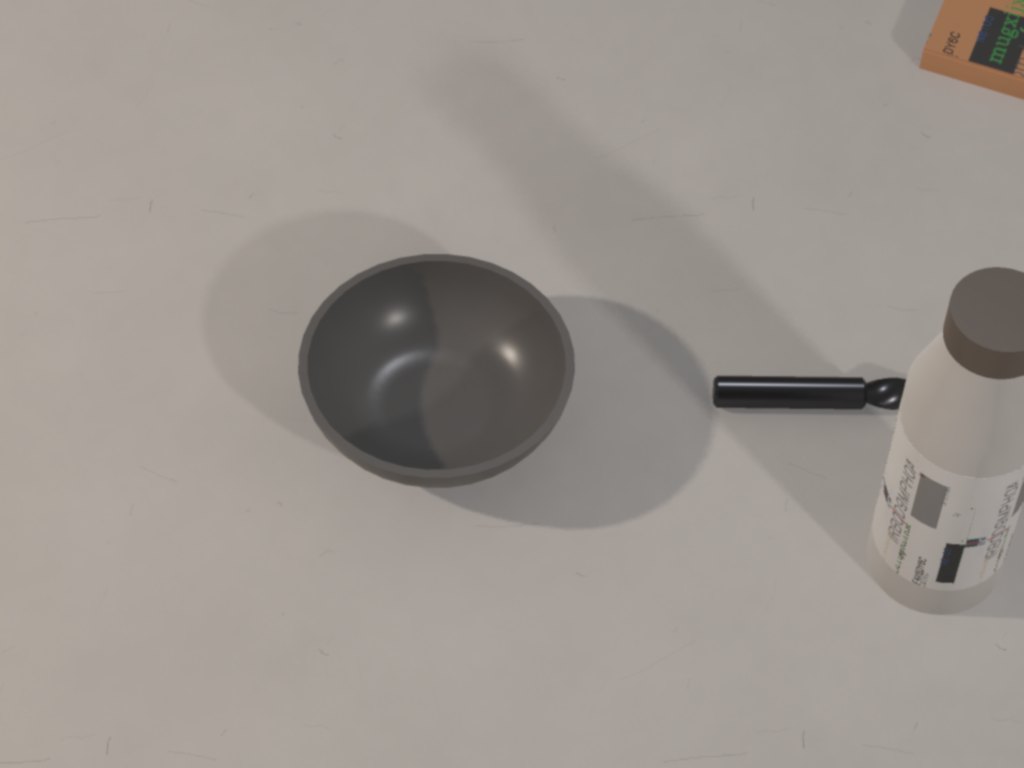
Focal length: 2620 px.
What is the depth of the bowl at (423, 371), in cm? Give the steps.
Actual span ≈ 8.9 cm
Endpoints: (298, 371), (574, 371)
Span in the image = 574 − 298 = 276 px
Depth = focal length × actual span / span in the image = 2620 × 8.9 / 276 = 84.5 cm
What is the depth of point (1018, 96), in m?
0.958
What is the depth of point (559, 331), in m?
0.857
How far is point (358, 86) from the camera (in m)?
0.956
